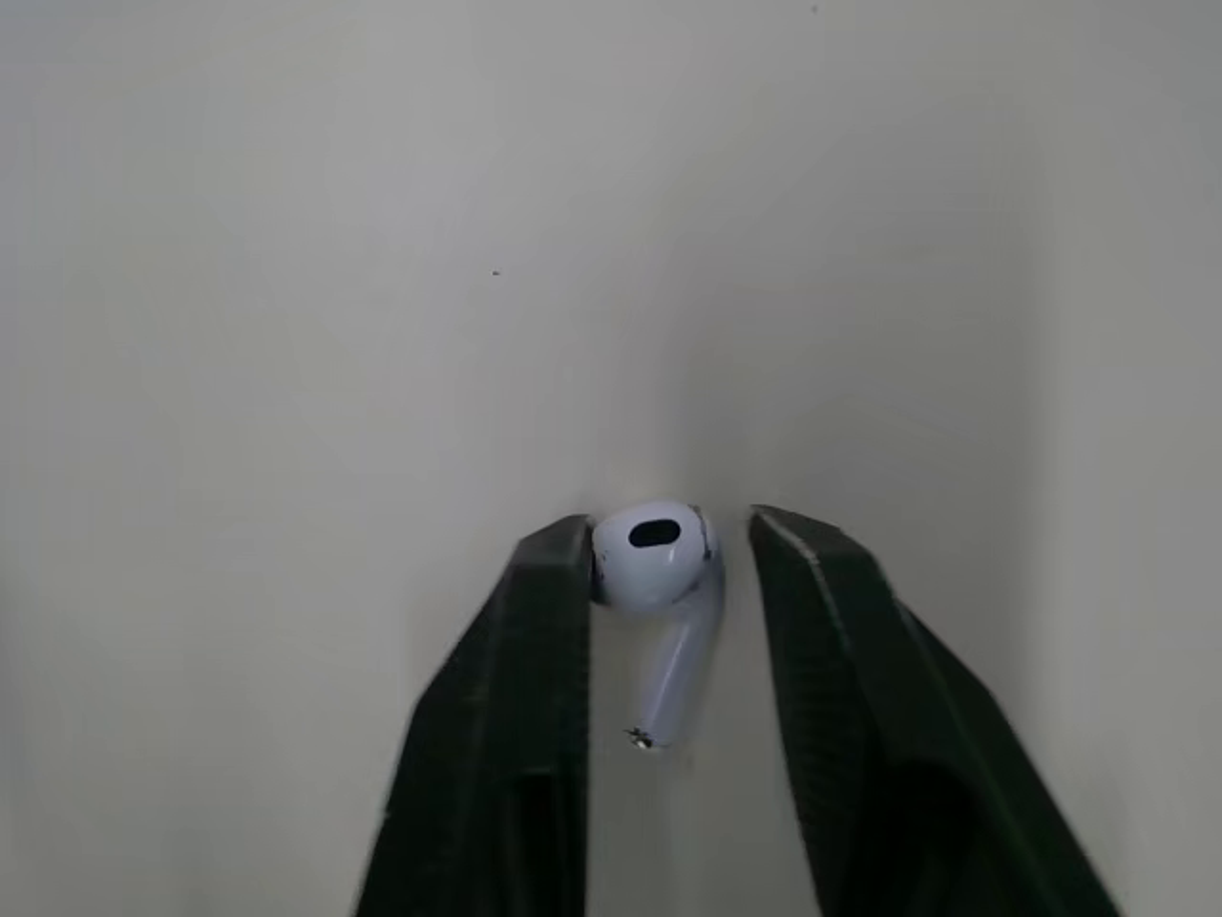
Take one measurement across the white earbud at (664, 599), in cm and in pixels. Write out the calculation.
Physical size ≈ 3.2 cm
Endpoints: (644, 504), (688, 708)
Size in pixels = √((688 − 644)² + (708 − 504)²) = 209 px
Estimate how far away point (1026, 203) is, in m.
0.106
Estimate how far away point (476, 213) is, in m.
0.109
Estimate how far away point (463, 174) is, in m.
0.109
